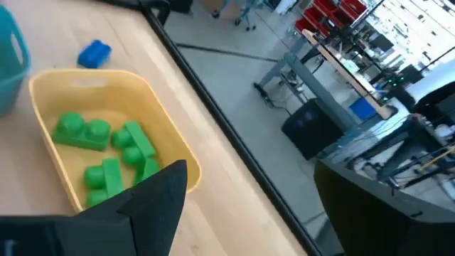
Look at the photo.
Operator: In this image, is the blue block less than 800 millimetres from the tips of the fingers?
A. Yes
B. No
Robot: A. Yes
